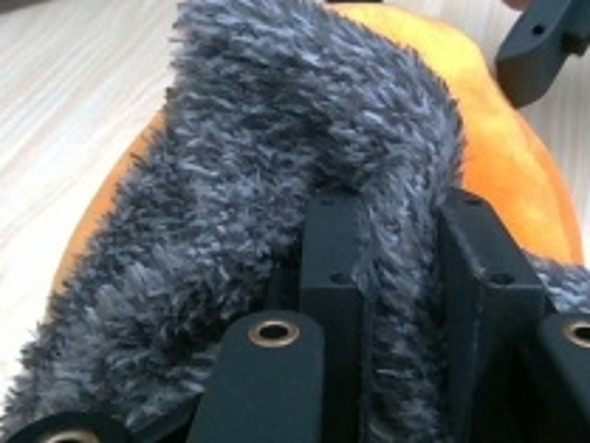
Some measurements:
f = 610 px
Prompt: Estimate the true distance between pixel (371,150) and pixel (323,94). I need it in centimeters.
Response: I'd say 1 centimetre.

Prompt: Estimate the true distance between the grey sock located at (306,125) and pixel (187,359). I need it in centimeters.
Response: I'd say 4 centimetres.

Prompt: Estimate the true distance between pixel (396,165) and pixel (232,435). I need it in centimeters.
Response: I'd say 4 centimetres.

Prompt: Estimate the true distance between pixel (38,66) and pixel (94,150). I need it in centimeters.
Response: I'd say 7 centimetres.

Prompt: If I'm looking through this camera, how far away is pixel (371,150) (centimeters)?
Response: Somewhere near 8 centimetres.

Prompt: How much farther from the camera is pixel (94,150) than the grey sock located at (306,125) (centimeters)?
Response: Around 18 centimetres, I think.

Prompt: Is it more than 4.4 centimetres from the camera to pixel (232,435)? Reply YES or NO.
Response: YES

